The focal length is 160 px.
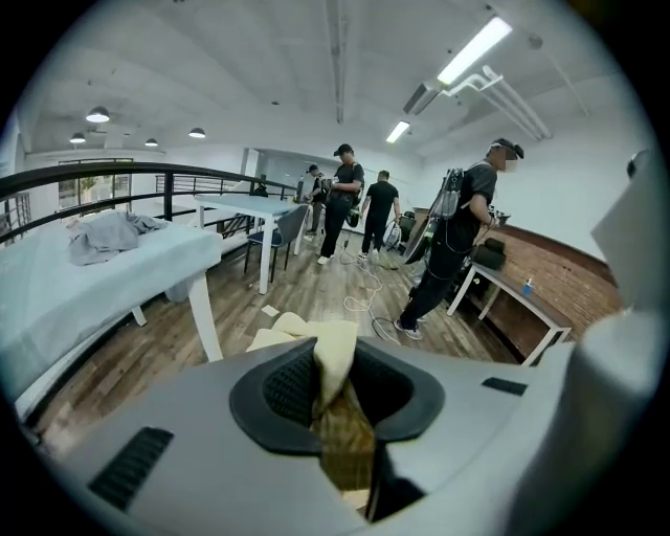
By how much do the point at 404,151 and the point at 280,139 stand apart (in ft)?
12.868

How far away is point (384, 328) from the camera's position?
50.58 inches

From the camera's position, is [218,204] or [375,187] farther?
[375,187]

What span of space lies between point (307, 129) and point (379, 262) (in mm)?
4474

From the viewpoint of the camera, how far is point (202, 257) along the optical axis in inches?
15.41

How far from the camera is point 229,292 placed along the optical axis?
1.194 meters

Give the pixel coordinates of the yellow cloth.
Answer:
[331,354]

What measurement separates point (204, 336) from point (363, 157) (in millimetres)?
5427

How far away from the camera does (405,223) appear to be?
401.1cm

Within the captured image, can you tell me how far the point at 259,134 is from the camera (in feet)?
12.740

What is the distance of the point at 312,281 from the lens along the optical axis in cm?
173.6

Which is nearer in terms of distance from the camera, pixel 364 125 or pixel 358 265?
pixel 358 265

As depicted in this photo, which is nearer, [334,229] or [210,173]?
[210,173]

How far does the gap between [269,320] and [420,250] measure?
4.018 feet

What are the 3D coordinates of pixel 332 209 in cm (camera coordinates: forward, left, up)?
(212.7, -0.5, 72.6)

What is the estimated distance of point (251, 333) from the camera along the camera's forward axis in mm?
914

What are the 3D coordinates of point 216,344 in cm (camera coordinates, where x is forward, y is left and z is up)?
(53.4, 49.0, -35.2)

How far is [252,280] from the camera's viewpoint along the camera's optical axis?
1.451m
